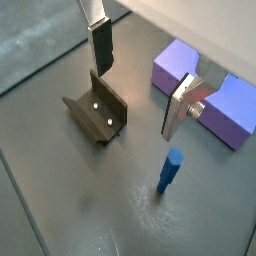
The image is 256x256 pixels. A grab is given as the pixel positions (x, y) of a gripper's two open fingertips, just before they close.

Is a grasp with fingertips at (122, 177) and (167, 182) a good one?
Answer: No

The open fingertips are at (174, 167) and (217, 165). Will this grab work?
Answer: No

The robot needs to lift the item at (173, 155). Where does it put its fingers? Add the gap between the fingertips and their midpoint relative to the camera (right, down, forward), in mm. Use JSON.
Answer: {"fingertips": [[157, 159], [182, 178]], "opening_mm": 43, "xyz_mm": [69, 47, 239]}

